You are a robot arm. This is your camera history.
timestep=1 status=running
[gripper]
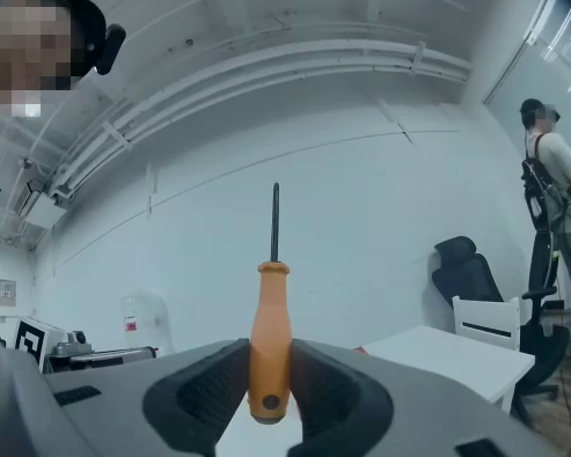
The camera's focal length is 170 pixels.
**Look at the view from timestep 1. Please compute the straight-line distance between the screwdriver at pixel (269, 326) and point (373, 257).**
116.1 cm.

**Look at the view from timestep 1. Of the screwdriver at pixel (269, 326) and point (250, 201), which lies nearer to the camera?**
The screwdriver at pixel (269, 326).

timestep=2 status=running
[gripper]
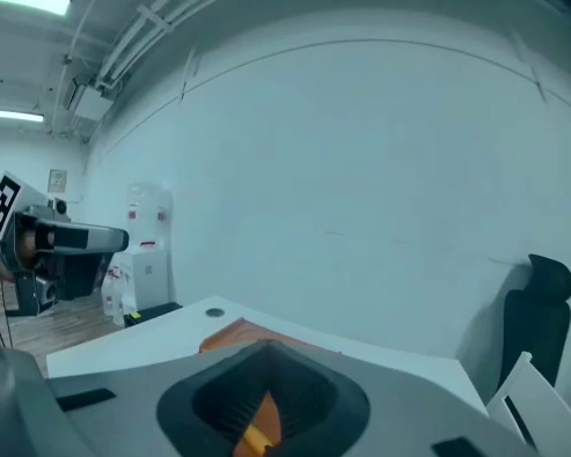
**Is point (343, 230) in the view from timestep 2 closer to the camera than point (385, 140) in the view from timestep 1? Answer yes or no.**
Yes.

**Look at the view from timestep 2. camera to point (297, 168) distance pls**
81.4 cm.

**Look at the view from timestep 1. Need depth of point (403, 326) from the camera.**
90.4 cm.

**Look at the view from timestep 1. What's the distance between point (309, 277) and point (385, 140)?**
134.5 cm.

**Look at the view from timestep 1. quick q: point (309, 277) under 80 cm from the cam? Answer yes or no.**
No.

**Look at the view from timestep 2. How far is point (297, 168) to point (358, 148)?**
28.5 cm.

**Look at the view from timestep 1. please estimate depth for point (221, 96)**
130.6 cm.

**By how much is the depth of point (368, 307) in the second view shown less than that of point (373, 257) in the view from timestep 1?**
42.4 cm.

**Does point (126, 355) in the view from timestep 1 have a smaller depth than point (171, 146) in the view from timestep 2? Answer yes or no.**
Yes.

